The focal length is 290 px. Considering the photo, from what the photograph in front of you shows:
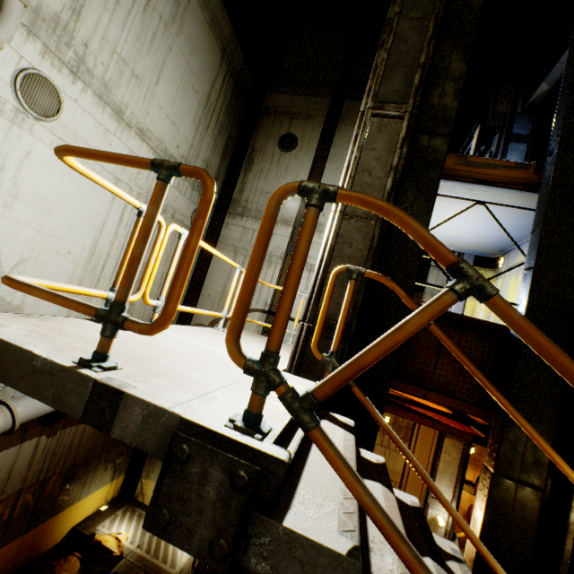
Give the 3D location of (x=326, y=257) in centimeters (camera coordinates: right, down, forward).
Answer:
(50, -37, 364)

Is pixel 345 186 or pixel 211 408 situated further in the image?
pixel 345 186

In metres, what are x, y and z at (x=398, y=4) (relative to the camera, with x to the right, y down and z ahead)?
(1.57, -3.97, 4.04)

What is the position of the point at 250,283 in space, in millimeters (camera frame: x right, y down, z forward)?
(-197, -17, 1557)

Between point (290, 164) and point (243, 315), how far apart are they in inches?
439

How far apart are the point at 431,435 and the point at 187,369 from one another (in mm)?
6554

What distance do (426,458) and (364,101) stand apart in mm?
7231

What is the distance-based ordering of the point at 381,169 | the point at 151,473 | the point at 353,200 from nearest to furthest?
the point at 353,200
the point at 381,169
the point at 151,473

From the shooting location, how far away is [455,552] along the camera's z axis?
8.29 ft

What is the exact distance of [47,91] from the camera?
17.5 ft

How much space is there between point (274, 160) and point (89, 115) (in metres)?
6.81

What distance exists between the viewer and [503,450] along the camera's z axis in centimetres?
321

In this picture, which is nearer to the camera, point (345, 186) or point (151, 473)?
point (345, 186)

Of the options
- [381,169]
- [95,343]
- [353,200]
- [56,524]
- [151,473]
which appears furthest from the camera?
[151,473]

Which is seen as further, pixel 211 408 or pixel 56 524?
pixel 56 524

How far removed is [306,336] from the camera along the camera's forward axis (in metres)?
3.53

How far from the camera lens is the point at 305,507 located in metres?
1.36

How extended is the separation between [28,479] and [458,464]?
10.1 m

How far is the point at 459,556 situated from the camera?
8.18ft

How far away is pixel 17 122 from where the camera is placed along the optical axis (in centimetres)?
507

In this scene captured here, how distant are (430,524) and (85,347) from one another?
791 cm

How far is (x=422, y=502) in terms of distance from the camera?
623 cm

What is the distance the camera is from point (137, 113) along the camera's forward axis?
7.27 m
